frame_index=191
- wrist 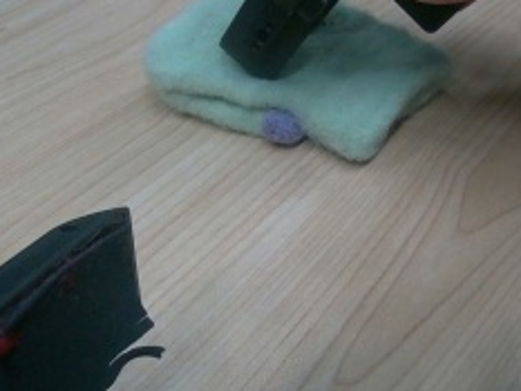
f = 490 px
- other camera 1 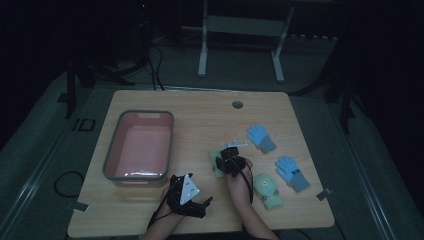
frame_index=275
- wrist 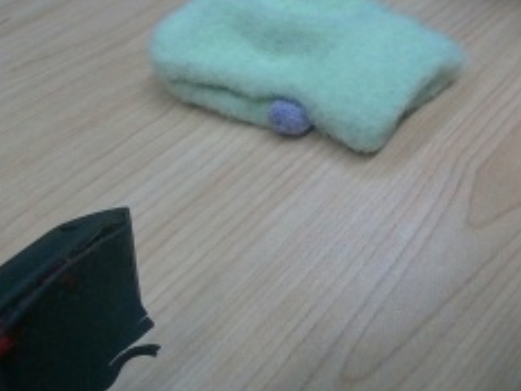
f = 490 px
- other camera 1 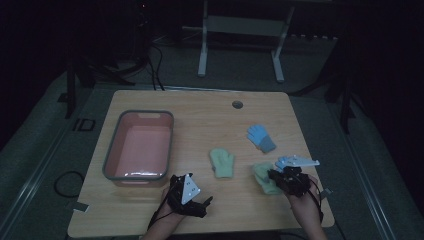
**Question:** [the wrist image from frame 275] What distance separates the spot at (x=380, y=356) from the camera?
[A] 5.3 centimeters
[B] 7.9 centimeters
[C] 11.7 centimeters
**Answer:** [C] 11.7 centimeters

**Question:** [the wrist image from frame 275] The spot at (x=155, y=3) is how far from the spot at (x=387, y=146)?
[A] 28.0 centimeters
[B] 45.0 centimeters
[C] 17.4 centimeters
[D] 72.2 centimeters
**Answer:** [C] 17.4 centimeters

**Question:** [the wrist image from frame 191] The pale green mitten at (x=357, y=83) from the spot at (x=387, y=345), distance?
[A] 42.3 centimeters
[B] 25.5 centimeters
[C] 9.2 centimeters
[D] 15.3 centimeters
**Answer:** [C] 9.2 centimeters

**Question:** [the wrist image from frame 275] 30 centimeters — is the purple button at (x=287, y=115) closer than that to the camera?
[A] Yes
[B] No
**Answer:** [A] Yes

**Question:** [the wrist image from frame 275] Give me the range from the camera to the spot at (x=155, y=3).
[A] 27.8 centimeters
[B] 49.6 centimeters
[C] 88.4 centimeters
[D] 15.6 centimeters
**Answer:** [A] 27.8 centimeters

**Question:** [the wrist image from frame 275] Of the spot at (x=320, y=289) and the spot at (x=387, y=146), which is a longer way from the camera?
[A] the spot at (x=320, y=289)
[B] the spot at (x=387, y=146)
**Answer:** [B] the spot at (x=387, y=146)

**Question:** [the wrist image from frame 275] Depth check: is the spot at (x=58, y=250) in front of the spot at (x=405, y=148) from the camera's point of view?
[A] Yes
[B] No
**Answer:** [A] Yes

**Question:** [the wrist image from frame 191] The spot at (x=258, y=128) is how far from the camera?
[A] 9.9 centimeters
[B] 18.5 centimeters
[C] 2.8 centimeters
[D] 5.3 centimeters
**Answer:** [B] 18.5 centimeters

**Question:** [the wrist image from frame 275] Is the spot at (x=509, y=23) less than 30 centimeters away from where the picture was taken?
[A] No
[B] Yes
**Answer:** [B] Yes

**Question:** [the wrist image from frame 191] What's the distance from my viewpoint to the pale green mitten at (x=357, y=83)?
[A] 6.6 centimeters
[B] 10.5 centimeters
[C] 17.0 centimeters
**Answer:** [C] 17.0 centimeters

